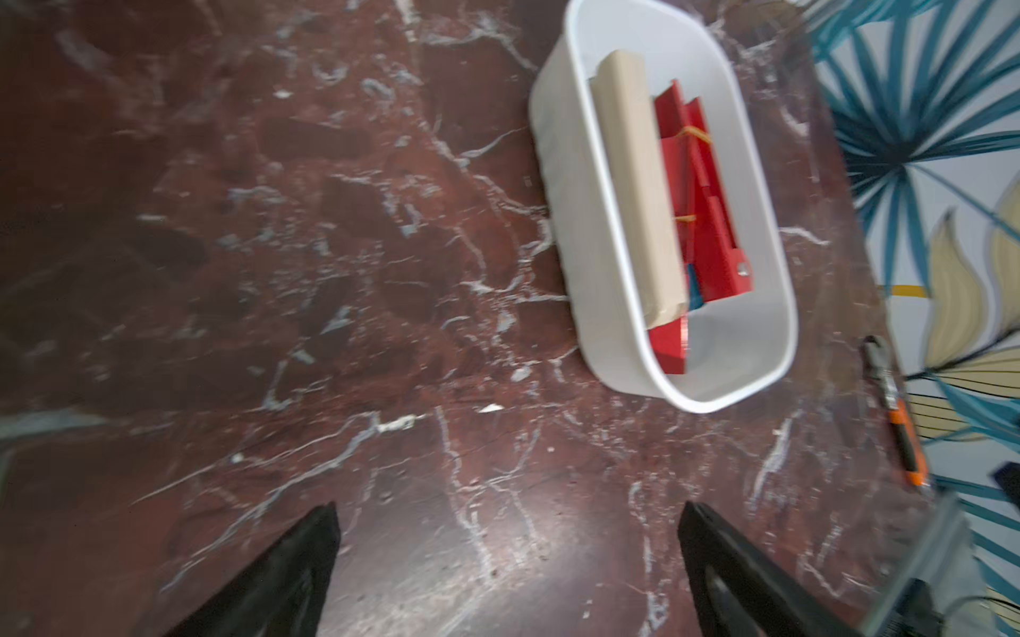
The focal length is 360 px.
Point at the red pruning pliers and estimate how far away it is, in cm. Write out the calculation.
Position in the image: (876, 348)
Edges: (871, 335), (921, 486)
Span in pixels = sqrt((921 - 871)**2 + (486 - 335)**2) = 159 px
Physical span ~ 19.4 cm
Distance = focal length * physical span / span in pixels = 360 * 19.4 / 159 = 43.9 cm
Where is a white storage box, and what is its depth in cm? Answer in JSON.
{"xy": [741, 328], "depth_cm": 28.0}
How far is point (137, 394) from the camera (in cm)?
13.9
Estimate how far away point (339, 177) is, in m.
0.188
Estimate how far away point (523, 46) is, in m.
0.263
